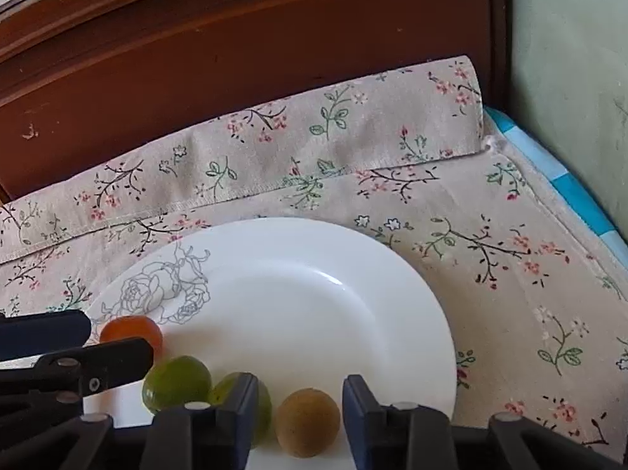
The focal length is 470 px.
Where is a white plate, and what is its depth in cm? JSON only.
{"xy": [290, 301], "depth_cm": 25.1}
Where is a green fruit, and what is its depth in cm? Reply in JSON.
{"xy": [177, 381], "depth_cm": 20.0}
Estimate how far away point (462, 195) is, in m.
0.29
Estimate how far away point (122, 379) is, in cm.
16.8
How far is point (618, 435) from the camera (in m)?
0.17
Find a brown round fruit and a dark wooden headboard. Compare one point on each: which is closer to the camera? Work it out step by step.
Brown round fruit: pixel (308, 418), depth ~ 17.8 cm
Dark wooden headboard: pixel (240, 12), depth ~ 28.1 cm
Comparison: 17.8 < 28.1
Closer: brown round fruit
